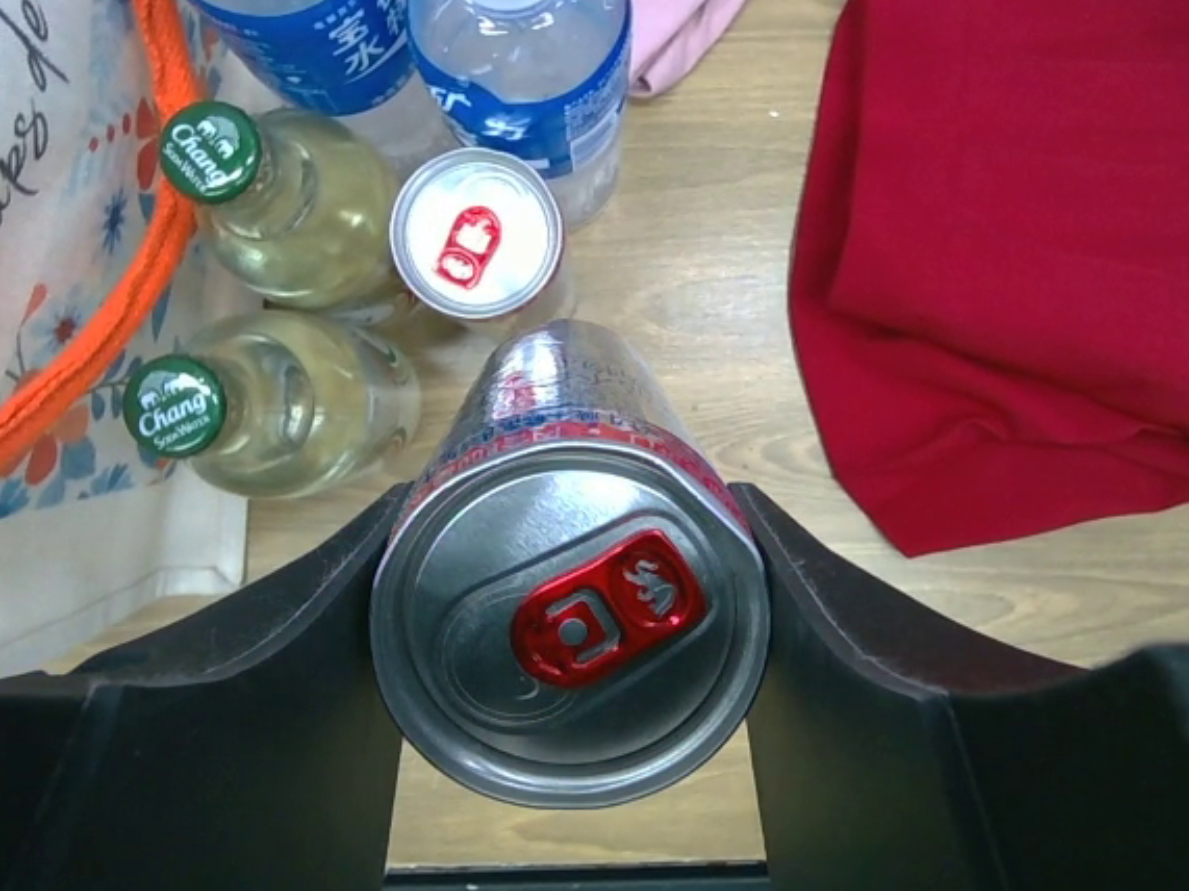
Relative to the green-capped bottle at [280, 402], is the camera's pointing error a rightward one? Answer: yes
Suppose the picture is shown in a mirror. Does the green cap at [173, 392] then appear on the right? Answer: yes
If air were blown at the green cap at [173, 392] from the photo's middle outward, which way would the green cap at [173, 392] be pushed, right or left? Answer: left
